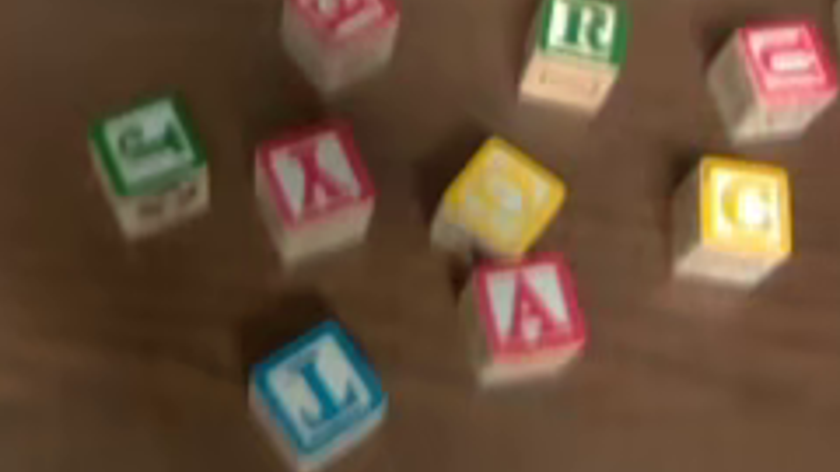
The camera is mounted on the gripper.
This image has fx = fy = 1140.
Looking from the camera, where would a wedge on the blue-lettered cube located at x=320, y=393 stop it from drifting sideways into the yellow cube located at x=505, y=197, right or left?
Right.
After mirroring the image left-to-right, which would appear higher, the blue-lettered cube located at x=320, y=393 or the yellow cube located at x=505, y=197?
The yellow cube.
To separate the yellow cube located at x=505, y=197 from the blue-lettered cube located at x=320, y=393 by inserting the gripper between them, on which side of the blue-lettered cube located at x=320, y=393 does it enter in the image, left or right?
Right.
